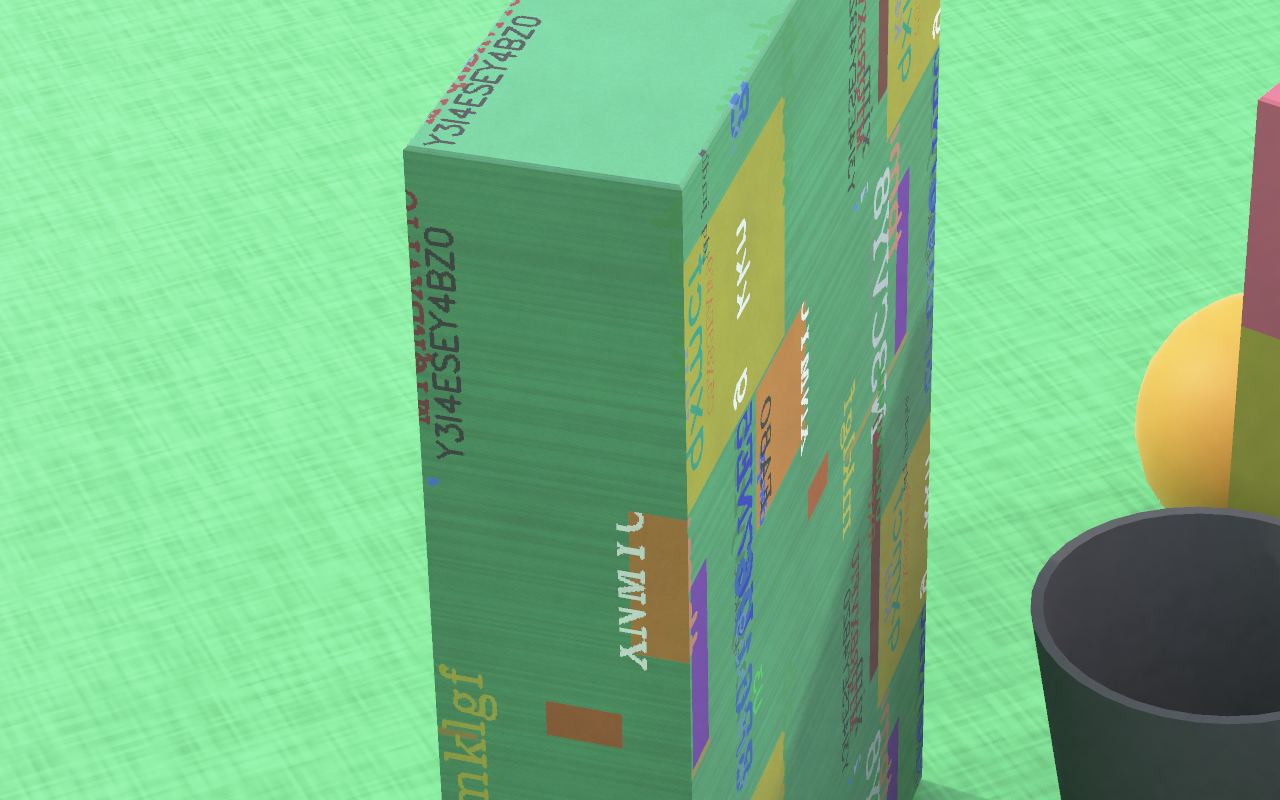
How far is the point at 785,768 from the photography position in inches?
35.33

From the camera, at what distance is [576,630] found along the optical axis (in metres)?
0.804

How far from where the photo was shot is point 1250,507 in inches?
40.66

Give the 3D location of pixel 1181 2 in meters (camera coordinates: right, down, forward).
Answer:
(0.188, -0.138, 1.408)

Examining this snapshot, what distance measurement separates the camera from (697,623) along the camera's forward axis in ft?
2.626

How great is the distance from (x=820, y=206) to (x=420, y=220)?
0.381 ft

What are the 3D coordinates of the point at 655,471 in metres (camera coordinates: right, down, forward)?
(0.003, 0.014, 0.776)

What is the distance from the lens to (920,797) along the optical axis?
1.050 metres

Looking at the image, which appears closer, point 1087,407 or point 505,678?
point 505,678

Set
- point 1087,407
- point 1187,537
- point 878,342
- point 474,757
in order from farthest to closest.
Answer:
1. point 1087,407
2. point 1187,537
3. point 878,342
4. point 474,757

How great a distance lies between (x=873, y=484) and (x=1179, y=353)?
0.197 metres

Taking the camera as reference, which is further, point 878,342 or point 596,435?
point 878,342

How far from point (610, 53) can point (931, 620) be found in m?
0.365

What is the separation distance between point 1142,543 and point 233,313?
1.152 feet

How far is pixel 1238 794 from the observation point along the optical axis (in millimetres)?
960

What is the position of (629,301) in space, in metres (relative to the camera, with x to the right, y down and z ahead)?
(-0.002, -0.018, 0.757)

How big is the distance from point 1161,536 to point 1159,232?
0.282m

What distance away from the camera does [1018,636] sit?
3.630 ft

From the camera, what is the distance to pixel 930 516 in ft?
3.787

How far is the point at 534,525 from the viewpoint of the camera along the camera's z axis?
2.601 feet

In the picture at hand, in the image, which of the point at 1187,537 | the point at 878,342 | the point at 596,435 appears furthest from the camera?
the point at 1187,537

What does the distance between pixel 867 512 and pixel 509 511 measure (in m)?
0.166

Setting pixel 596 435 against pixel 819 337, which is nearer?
pixel 596 435
